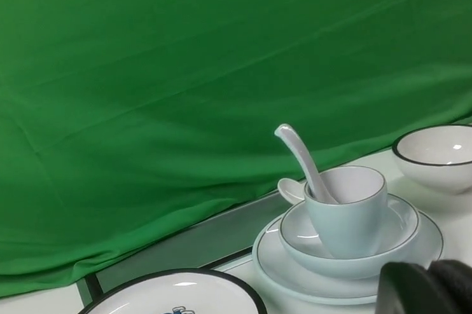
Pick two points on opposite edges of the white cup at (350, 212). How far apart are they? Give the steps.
Actual size ≈ 6.7 cm
Opposite edges: (308, 212), (385, 212)
Size in pixels = 385 - 308 = 77 px
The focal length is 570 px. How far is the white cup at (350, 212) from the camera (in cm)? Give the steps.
Distance = focal length × actual size / size in pixels = 570 × 6.7 / 77 = 49.6 cm
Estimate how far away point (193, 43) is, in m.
0.65
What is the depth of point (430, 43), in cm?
76.3
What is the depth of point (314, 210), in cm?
51.6
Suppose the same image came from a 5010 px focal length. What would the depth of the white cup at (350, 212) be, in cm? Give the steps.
Distance = focal length × actual size / size in pixels = 5010 × 6.7 / 77 = 435.9 cm
